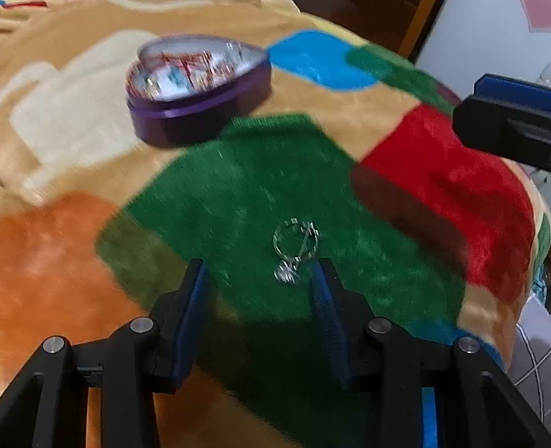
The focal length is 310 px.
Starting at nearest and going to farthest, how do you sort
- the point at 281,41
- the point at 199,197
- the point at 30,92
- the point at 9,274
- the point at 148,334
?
the point at 148,334, the point at 9,274, the point at 199,197, the point at 30,92, the point at 281,41

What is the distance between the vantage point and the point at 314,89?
0.217m

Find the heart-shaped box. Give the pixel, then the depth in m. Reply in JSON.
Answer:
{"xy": [199, 94], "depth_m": 0.155}

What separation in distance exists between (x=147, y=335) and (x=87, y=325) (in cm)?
4.5

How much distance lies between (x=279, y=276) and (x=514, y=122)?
115 mm

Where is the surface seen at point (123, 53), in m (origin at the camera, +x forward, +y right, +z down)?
(0.218, -0.137, -0.150)

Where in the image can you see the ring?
(295, 251)

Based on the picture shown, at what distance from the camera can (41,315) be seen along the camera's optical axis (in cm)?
9.0

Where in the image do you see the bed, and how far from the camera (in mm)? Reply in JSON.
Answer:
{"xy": [13, 178], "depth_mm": 146}

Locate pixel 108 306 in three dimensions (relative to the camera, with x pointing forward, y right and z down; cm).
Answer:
(10.7, -6.6, 3.5)

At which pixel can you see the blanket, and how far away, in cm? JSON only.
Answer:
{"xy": [13, 149], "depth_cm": 15.4}

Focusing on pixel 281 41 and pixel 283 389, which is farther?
pixel 281 41

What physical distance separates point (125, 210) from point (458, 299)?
186 mm

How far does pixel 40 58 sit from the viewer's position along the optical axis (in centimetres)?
19.1

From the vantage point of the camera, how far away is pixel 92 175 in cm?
15.3

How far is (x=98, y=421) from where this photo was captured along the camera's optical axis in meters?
0.081

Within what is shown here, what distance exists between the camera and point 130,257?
0.432 ft

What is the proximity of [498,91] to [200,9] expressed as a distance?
0.306 meters

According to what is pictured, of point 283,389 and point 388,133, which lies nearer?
point 283,389

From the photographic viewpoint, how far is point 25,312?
88 millimetres

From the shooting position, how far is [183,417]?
0.308 feet
